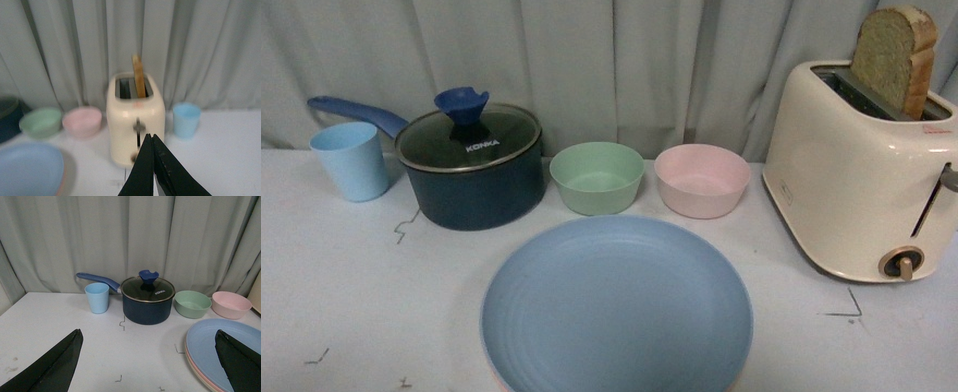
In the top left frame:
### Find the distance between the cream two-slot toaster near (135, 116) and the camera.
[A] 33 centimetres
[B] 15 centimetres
A

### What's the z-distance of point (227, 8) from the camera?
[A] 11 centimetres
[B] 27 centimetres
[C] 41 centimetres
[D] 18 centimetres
C

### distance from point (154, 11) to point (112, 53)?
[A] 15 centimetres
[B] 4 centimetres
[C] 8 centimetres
A

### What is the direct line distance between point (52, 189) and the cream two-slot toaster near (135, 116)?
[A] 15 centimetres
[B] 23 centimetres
B

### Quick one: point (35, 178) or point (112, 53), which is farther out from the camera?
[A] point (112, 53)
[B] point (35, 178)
A

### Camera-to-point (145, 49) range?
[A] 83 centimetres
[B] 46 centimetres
B

